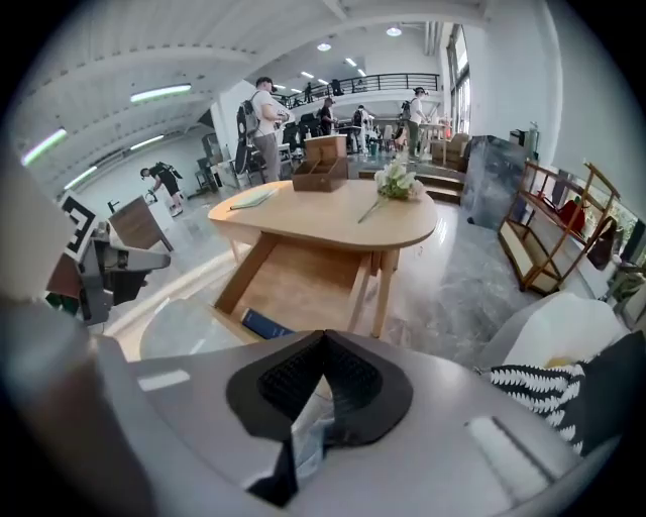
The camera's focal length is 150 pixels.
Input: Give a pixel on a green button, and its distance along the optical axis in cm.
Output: green button not visible
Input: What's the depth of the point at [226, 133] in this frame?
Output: about 283 cm
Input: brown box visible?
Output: yes
